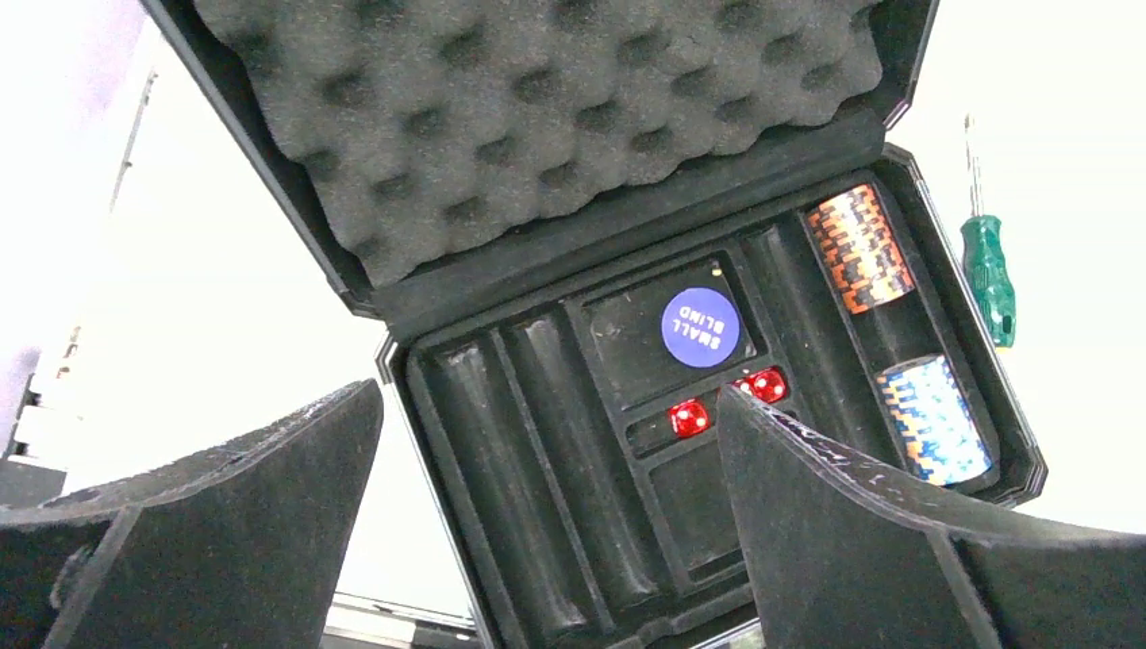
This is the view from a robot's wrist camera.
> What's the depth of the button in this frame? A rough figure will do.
35 centimetres
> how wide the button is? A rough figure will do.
5 centimetres
